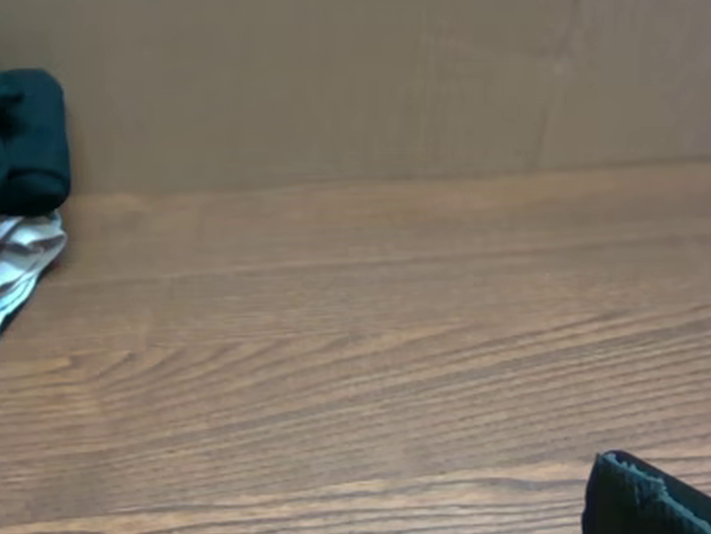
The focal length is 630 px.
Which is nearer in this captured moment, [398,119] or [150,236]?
[150,236]

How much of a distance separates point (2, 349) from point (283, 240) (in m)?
0.231

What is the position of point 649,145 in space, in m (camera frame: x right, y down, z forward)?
(0.312, -0.131, 0.707)

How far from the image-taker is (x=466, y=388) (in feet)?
1.257

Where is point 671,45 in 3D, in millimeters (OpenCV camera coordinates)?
(307, -217, 647)

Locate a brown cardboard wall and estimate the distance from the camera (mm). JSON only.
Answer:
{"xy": [445, 16], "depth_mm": 573}

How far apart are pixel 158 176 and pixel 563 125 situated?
1.352 feet

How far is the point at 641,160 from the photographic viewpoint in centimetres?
71.6

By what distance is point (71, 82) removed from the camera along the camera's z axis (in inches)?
20.64

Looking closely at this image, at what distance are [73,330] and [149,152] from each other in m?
0.228

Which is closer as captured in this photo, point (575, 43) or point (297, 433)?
point (297, 433)

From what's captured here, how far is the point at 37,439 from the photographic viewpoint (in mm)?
323

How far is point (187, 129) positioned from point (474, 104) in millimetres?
278

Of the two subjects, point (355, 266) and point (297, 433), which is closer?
point (297, 433)

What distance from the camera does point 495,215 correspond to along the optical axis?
587 mm

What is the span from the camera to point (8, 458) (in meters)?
0.310

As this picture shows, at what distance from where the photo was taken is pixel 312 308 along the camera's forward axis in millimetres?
444

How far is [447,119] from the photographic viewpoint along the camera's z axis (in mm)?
631
